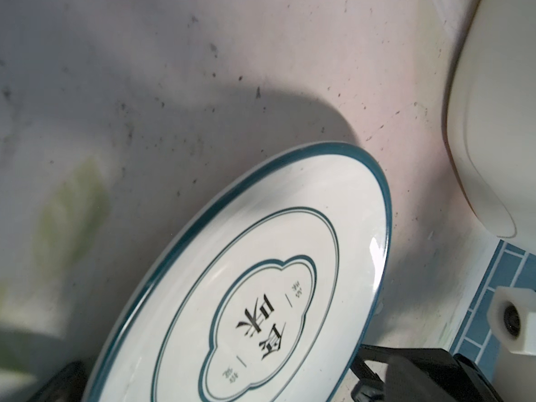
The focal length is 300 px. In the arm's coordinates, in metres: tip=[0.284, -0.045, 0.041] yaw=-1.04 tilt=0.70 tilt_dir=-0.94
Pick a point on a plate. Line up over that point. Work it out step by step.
Plate: pixel (224, 361)
Going straight down, the gripper lands at: (198, 321)
Gap right in the image ≈ 0.013 m
Gap up in the image ≈ -0.031 m
Image right, in the arm's axes = (cos(yaw), sin(yaw)) = (cos(-1.04), sin(-1.04)) = (0.506, -0.862)
Image up, in the arm's axes = (-sin(yaw), cos(yaw)) = (0.862, 0.506)
Move = gap right × image right + gap up × image up = 0.013 × (0.506, -0.862) + (-0.031) × (0.862, 0.506) = (-0.020, -0.027) m
Target = tip + move = (0.284, -0.045) + (-0.020, -0.027) = (0.264, -0.072) m
Length of the move = √((-0.020)² + (-0.027)²) = 0.034 m
Lined up to begin with (within 0.02 m)? 0.034 ≥ 0.02, so no
